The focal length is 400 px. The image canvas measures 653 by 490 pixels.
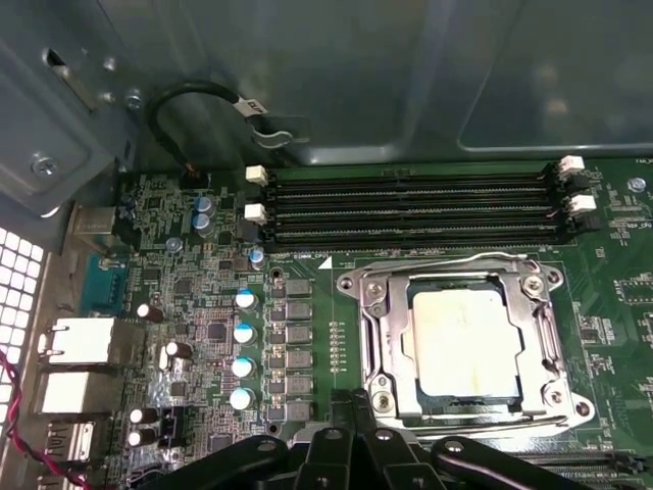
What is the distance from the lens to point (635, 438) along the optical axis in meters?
0.16

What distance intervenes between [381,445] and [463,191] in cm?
13.3

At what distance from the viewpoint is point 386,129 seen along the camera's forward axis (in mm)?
186

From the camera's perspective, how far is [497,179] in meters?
0.20

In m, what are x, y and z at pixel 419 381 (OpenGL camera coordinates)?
(0.037, -0.053, -0.162)

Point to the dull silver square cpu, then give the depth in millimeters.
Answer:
(462, 339), 167 millimeters

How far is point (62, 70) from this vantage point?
123 mm

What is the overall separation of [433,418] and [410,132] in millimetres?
125

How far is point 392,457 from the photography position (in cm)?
10.0

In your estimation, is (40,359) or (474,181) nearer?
(40,359)

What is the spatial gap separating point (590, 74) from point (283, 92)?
12.0 cm

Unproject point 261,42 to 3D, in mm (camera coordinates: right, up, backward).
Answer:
(-23, 72, -140)

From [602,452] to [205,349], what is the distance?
0.17m

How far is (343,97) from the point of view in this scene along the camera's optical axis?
0.546ft

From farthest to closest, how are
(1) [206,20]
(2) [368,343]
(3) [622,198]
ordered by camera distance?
1. (3) [622,198]
2. (2) [368,343]
3. (1) [206,20]

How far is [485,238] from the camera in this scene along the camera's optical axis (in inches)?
7.41

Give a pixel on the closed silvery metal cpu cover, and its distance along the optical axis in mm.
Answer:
(386, 341), 169 mm

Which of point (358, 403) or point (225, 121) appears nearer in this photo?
point (358, 403)

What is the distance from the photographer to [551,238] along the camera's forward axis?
187 mm
